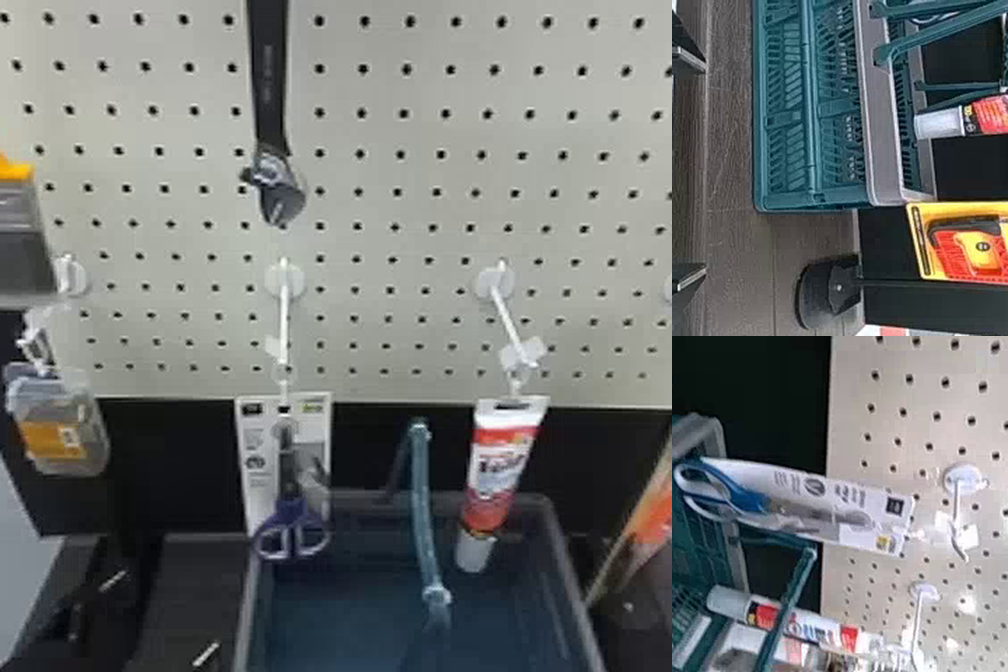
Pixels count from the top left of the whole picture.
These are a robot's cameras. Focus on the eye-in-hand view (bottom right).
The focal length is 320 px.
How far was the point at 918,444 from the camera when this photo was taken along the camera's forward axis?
0.299m

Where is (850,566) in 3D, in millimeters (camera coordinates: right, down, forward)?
(13, 83, 418)

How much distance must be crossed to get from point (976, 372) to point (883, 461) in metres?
0.109

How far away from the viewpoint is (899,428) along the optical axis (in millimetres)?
293

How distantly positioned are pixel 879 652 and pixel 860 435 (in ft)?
0.804

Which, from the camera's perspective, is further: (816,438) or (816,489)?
(816,438)

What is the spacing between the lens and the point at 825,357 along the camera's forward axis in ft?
1.016

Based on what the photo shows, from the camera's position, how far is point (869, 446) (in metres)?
0.310

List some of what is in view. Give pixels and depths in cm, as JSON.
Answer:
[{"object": "carded blue-handled scissors", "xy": [746, 500], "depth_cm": 26.2}]

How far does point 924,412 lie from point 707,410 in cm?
25.8

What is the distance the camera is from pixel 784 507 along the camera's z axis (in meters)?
0.264

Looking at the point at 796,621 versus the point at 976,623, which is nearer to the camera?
the point at 796,621

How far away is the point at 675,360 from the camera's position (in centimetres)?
34.6

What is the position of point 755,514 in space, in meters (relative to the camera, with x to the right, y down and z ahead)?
(-0.077, 0.009, 0.283)

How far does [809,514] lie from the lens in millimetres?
262

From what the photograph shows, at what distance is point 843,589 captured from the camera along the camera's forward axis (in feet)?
1.476

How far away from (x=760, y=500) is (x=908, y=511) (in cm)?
12.1

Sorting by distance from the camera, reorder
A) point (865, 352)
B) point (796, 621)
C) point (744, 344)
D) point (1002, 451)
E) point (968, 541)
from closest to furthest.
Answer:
point (968, 541) → point (865, 352) → point (1002, 451) → point (744, 344) → point (796, 621)
